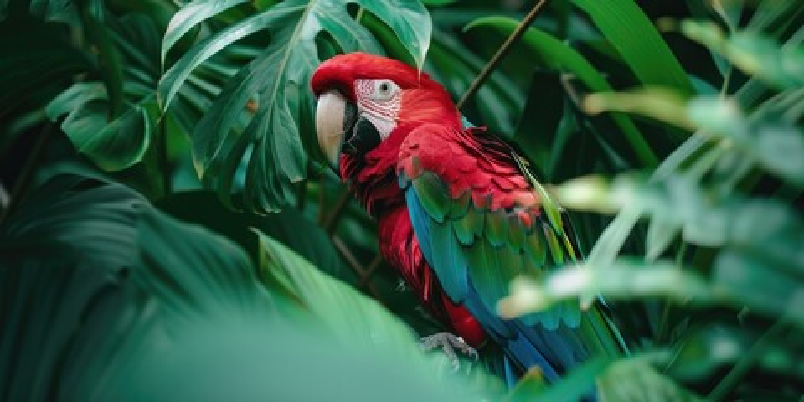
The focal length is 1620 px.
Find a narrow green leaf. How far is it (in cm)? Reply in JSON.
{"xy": [573, 66], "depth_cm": 184.2}
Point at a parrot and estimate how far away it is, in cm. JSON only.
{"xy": [454, 213], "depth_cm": 167.1}
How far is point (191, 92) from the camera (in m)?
1.897
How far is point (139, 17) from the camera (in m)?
1.955
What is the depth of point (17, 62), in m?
1.736
